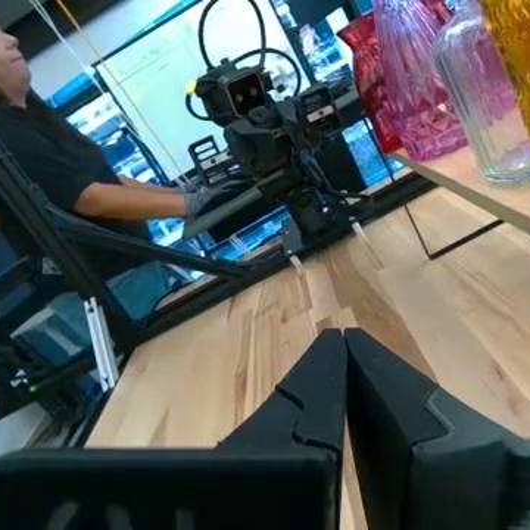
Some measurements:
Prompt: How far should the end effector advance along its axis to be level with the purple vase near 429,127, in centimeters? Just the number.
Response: 24.8

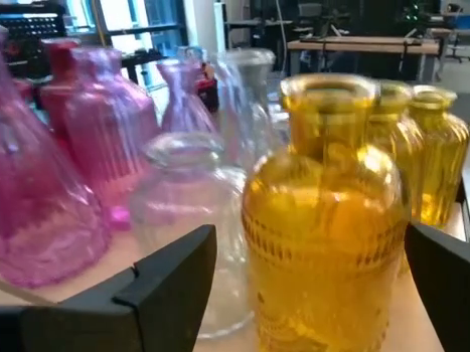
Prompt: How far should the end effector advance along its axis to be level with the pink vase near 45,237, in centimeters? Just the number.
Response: 7.5

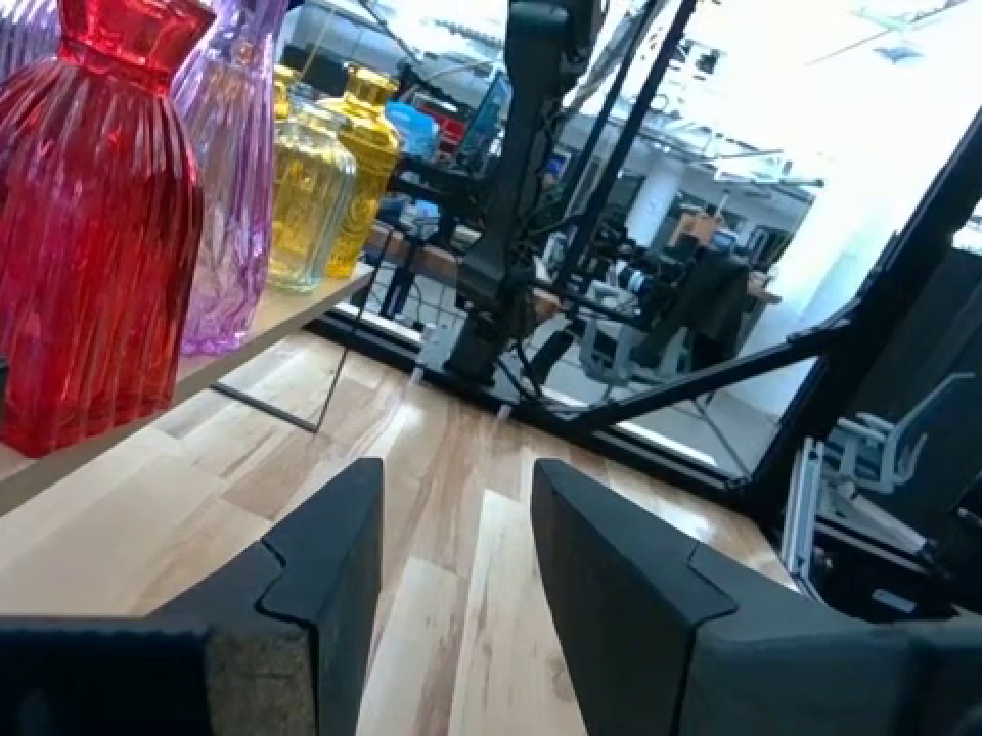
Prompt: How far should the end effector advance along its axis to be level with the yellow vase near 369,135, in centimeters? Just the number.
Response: 31.6

